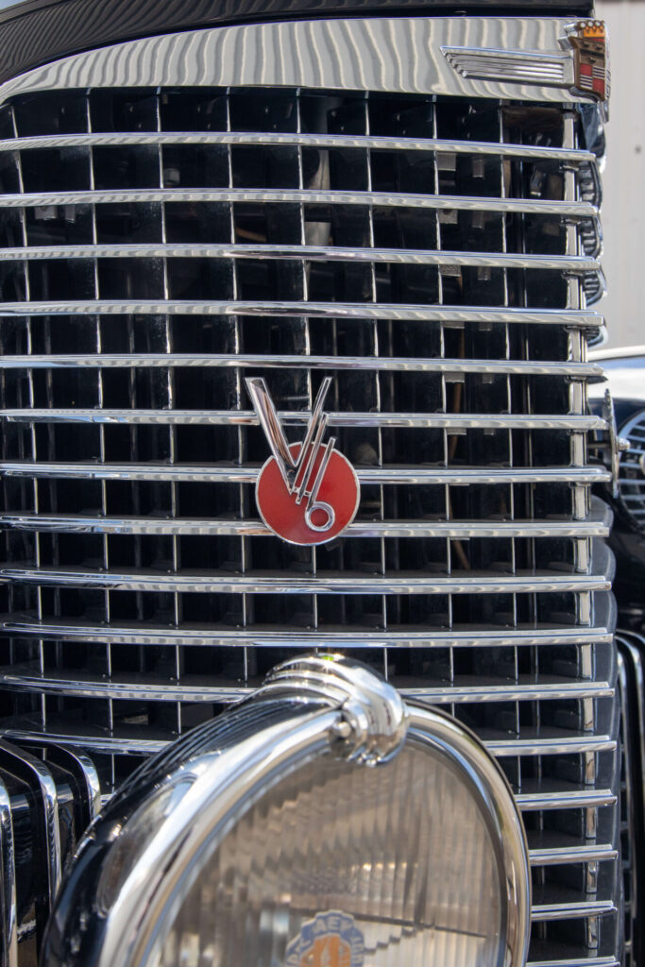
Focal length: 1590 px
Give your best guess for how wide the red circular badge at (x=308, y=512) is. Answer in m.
~0.070 m
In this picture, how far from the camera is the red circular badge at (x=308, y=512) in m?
~1.076 m
